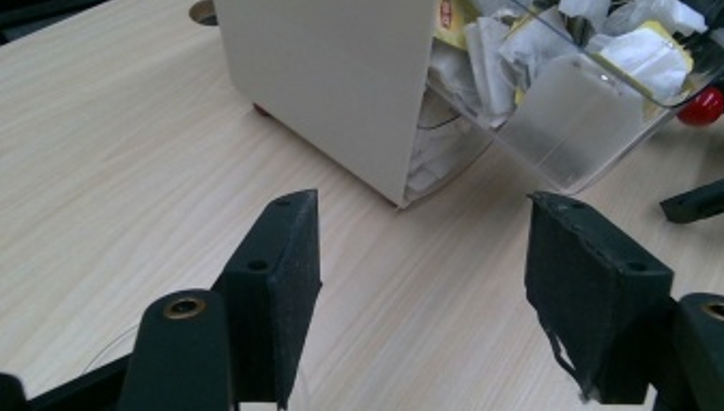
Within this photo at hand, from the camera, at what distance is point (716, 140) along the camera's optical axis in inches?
13.77

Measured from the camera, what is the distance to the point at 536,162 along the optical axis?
0.192 metres

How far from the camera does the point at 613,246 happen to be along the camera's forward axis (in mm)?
78

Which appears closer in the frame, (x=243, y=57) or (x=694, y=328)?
(x=694, y=328)

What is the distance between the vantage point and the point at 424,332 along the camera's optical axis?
0.251m

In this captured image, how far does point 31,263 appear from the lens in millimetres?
270

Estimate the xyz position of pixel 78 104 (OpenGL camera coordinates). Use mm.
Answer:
(-208, 74, -352)

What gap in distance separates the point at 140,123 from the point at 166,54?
8.4 cm

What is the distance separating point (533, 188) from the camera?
0.316 meters

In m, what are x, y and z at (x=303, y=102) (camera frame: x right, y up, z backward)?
(-0.035, 0.062, -0.283)

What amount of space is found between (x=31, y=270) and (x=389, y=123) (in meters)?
0.215

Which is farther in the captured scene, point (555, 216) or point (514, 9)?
point (514, 9)

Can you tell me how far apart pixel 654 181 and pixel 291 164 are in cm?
25.8

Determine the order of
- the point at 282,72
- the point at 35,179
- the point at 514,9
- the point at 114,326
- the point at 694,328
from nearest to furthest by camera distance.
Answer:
1. the point at 694,328
2. the point at 514,9
3. the point at 114,326
4. the point at 282,72
5. the point at 35,179

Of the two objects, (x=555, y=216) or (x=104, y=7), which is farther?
(x=104, y=7)

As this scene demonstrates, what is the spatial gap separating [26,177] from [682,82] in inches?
14.58

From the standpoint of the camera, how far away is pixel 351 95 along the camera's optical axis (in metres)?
0.246

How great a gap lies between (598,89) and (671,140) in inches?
9.90

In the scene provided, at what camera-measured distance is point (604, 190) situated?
31.6cm

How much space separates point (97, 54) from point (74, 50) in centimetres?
2.1

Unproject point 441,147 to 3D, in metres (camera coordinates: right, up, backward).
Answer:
(0.044, 0.032, -0.256)

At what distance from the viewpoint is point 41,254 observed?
274mm

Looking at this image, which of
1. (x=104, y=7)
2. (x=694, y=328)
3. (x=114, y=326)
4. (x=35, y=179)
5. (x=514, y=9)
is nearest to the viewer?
(x=694, y=328)
